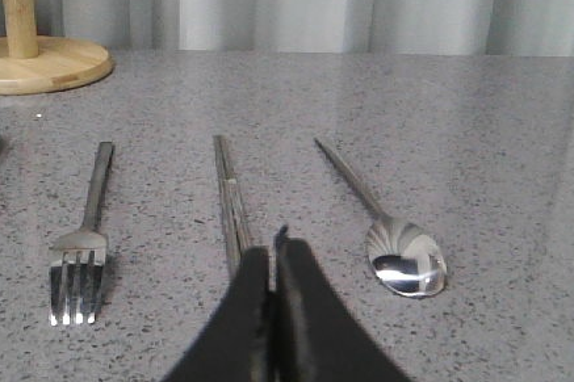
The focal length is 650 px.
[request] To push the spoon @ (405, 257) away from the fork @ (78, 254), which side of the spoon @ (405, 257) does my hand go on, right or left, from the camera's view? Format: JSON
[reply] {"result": "left"}
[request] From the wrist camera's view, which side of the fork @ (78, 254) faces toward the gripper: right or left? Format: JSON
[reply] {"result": "right"}
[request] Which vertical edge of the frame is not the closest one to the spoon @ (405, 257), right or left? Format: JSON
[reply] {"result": "left"}
